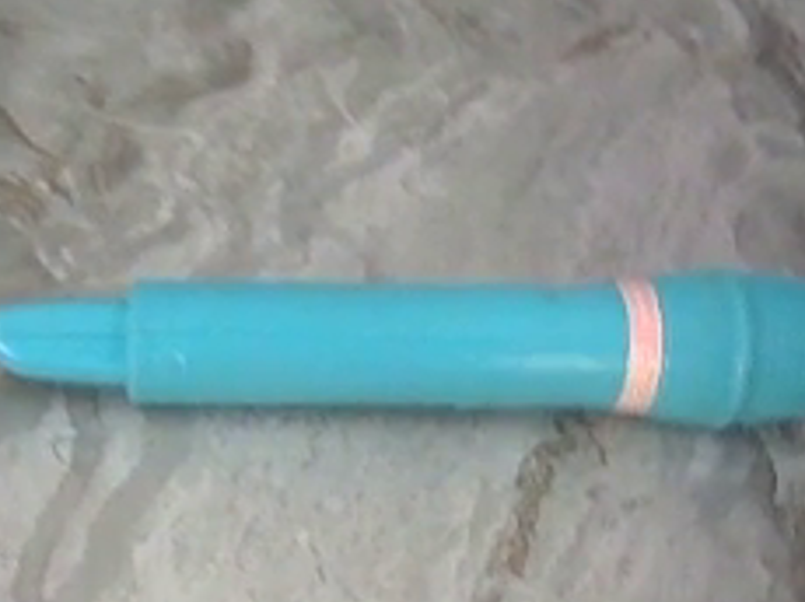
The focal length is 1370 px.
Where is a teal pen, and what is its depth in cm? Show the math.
Pixel: (712, 351)
Endpoints: (423, 285), (423, 407)
Span in pixels = 407 - 285 = 122 px
Real span ≈ 3.3 cm
Depth = focal length * real span / span in pixels = 1370 * 3.3 / 122 = 37.1 cm
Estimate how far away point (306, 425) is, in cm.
37.0
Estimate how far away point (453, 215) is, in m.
0.445
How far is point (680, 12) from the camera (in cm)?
56.8
